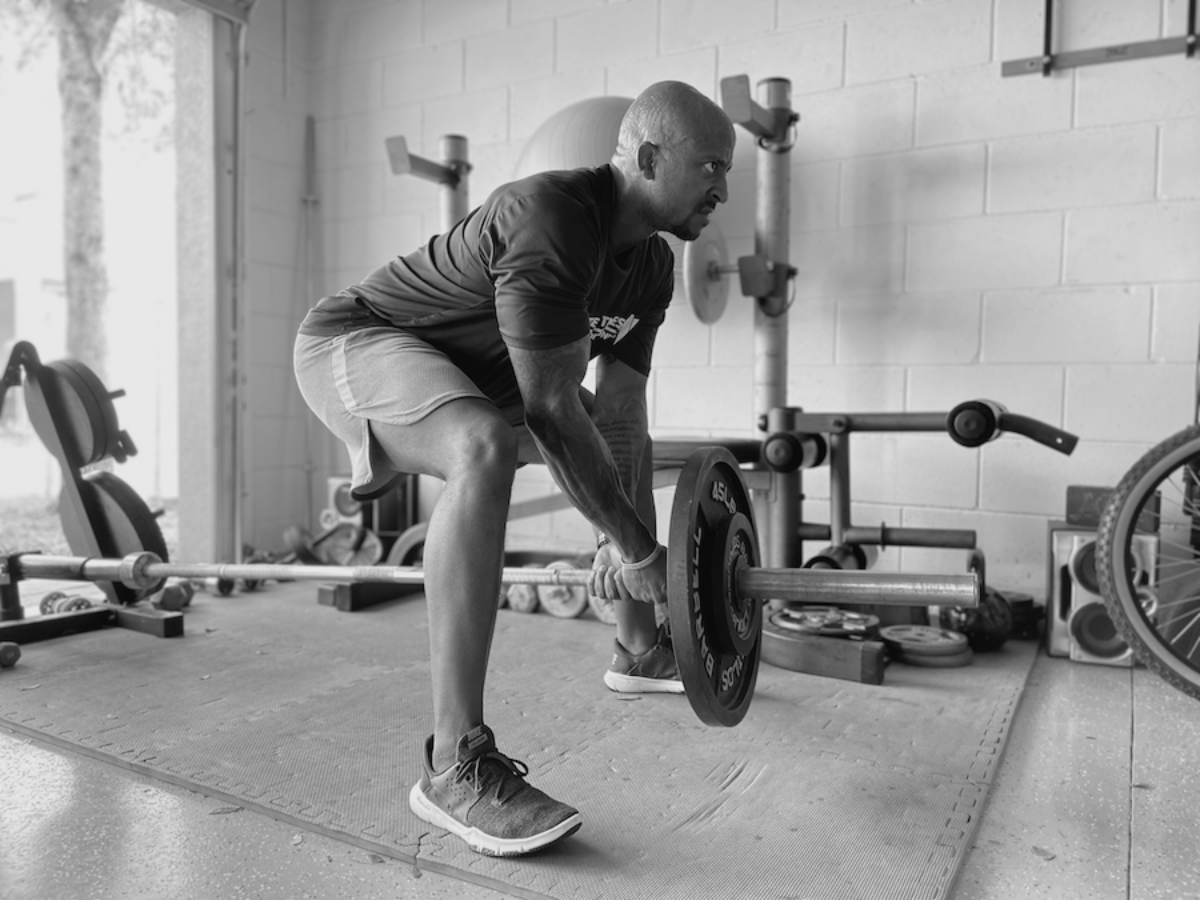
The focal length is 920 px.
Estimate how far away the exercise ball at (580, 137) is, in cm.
298.2
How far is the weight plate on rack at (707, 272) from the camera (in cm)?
301.2
